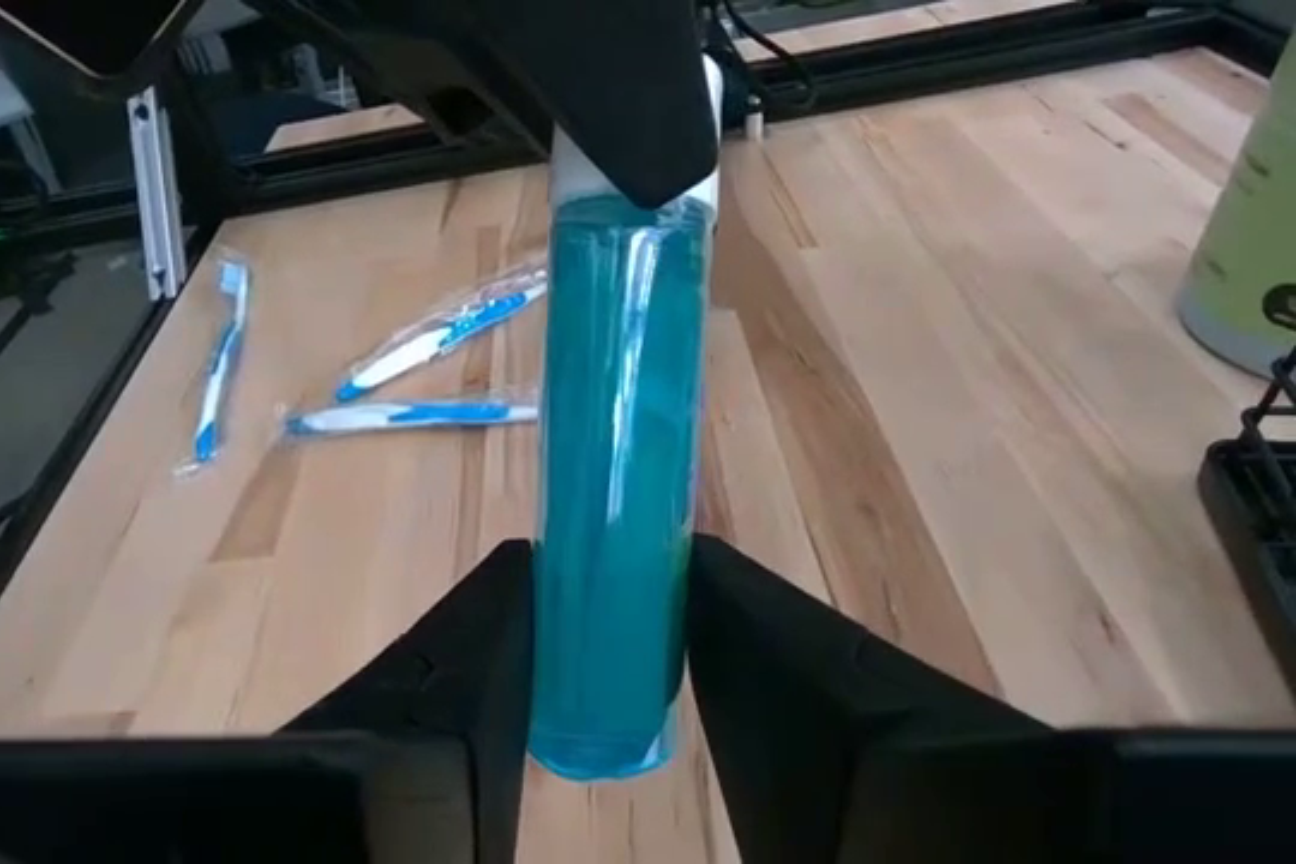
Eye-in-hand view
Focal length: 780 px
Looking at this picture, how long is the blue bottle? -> About 0.067 metres.
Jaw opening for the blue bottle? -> Close to 0.019 metres.
